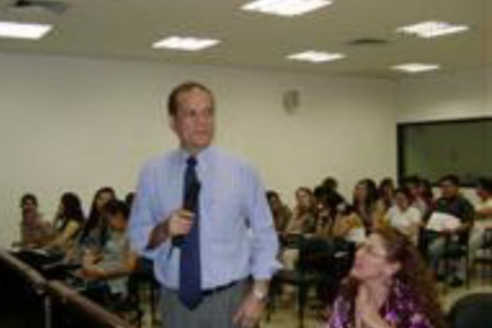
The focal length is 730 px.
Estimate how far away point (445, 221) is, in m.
8.055
